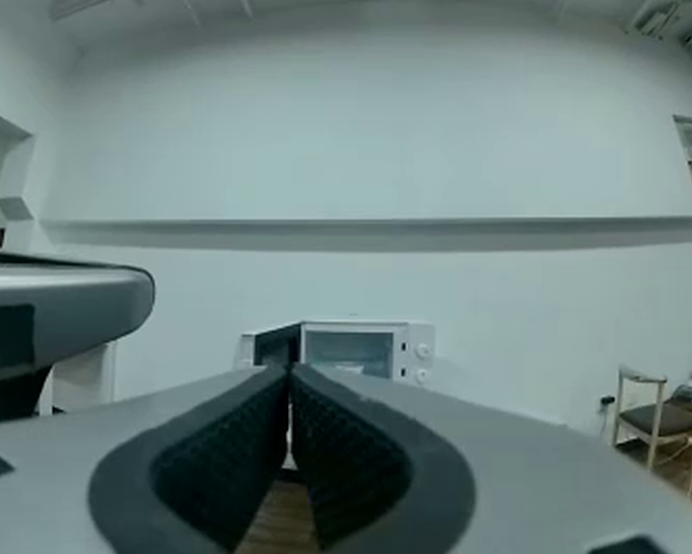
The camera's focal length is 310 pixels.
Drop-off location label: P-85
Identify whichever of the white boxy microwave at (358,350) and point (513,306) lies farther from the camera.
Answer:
point (513,306)
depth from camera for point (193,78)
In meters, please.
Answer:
about 1.58 metres
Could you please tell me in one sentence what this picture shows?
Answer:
A gripper with dark, closed fingertips points toward a white microwave with its door open, in front of a plain pale wall.
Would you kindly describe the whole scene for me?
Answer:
The view is of a white-walled room with a long horizontal ledge running across the far wall. A gripper fills the foreground, with a white microwave standing open beyond its fingertips. A wooden chair with a dark seat is off to the right, and part of a rounded grey and dark object juts in from the left.
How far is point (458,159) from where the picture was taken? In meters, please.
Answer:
about 1.51 metres
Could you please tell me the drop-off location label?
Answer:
P-85
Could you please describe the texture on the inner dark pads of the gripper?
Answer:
The dark pads have a ridged, textured surface.
